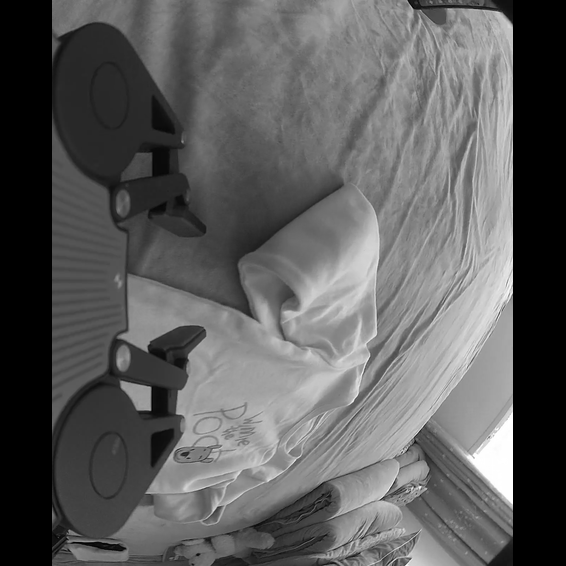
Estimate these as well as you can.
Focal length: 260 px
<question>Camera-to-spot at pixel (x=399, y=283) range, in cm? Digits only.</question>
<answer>30.3</answer>
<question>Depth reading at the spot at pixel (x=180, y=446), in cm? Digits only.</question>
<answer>25.4</answer>
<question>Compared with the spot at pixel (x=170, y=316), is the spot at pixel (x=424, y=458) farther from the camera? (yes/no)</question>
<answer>Yes</answer>
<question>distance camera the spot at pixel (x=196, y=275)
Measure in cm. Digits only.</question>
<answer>18.2</answer>
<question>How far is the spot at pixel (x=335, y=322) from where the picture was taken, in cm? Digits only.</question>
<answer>26.9</answer>
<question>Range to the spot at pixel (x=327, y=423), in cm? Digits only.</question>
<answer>40.1</answer>
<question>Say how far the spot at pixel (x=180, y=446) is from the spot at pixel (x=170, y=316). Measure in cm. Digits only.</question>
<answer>18.4</answer>
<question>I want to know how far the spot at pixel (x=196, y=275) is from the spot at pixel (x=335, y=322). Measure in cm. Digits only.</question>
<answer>15.7</answer>
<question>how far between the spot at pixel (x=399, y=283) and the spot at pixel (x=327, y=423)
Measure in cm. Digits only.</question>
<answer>26.7</answer>
